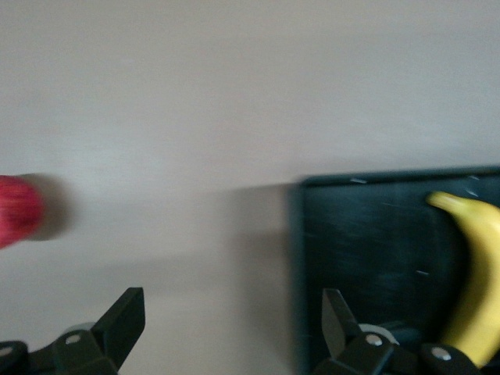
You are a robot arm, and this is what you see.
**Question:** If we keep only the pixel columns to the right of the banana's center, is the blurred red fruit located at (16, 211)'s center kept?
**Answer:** no

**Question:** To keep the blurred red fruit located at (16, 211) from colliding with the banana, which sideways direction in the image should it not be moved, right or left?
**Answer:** right

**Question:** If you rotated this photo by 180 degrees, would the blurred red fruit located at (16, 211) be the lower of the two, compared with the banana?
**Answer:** yes

